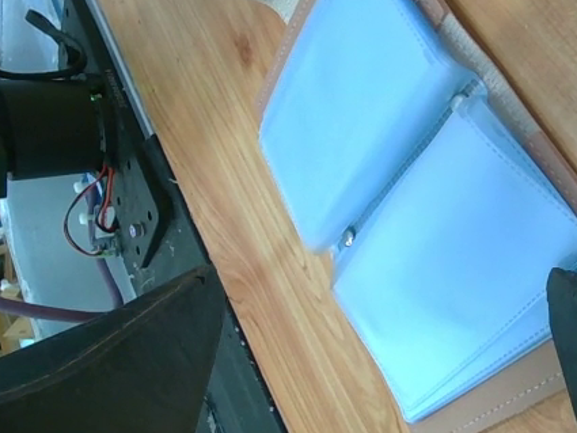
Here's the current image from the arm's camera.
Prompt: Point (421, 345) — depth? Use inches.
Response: 7.1 in

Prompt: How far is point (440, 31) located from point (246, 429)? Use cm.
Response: 24.9 cm

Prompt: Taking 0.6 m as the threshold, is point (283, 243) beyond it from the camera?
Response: no

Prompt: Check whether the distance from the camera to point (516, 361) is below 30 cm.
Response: yes

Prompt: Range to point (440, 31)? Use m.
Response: 0.162 m

